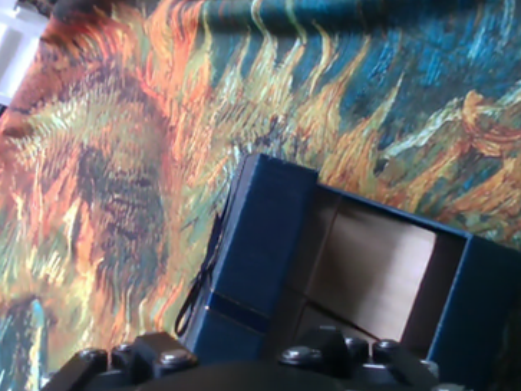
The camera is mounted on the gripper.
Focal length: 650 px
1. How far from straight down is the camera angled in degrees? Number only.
42
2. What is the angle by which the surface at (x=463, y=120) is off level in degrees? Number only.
0
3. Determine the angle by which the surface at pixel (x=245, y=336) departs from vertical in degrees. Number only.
46
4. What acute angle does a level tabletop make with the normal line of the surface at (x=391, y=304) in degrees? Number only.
89
